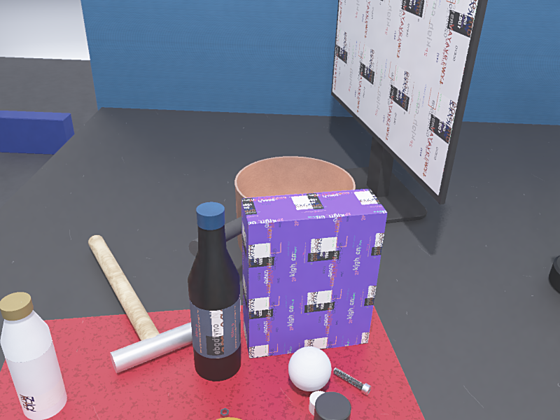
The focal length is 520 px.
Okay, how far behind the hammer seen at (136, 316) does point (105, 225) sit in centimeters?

Approx. 24.1 cm

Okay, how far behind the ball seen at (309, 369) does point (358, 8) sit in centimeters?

Approx. 41.1 cm

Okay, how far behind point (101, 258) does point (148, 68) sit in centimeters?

Approx. 59.9 cm

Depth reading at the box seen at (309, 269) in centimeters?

Approx. 63.0 cm

